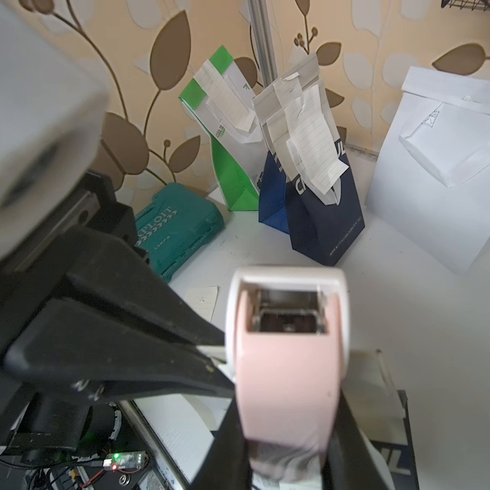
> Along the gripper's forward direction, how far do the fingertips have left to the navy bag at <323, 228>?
368 millimetres
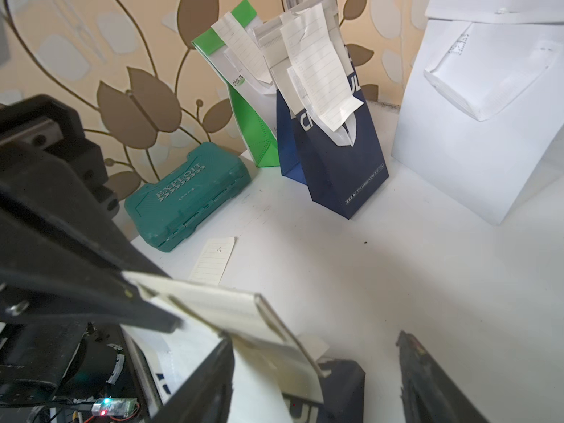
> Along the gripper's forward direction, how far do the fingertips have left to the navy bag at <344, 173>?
322 millimetres
